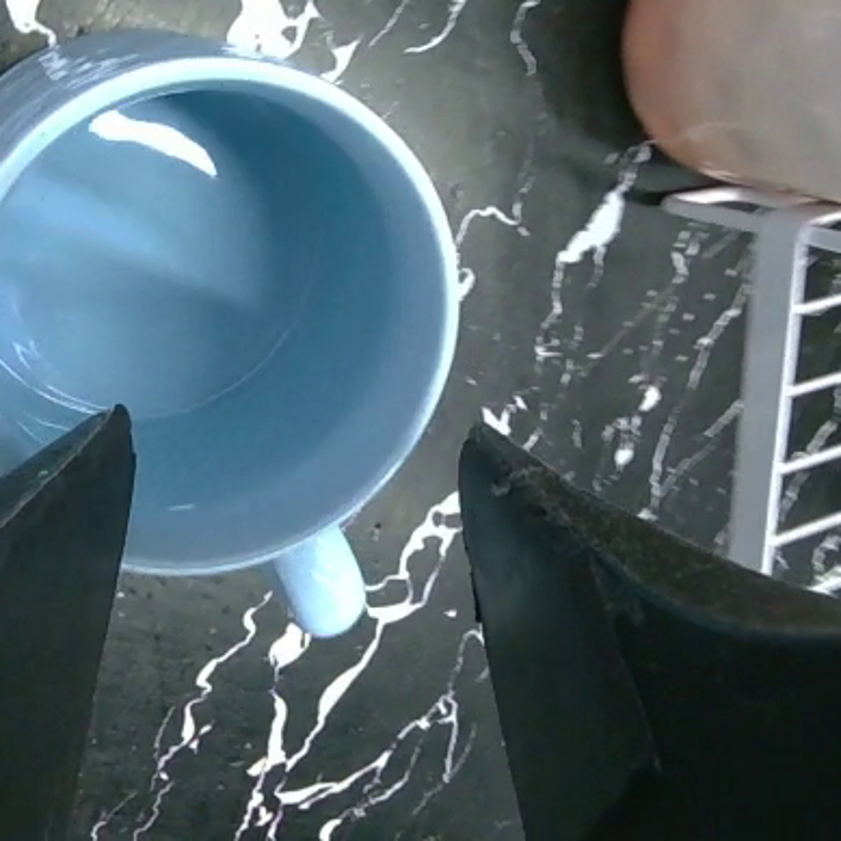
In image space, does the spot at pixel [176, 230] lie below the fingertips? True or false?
False
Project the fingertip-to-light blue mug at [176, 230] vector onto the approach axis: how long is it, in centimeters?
6.9 cm
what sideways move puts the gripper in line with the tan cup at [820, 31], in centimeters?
Right by 11.3 cm
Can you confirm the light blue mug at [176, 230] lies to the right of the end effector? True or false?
False
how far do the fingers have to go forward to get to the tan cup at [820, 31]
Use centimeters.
8.5 cm
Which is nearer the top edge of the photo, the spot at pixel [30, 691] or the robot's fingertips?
The robot's fingertips
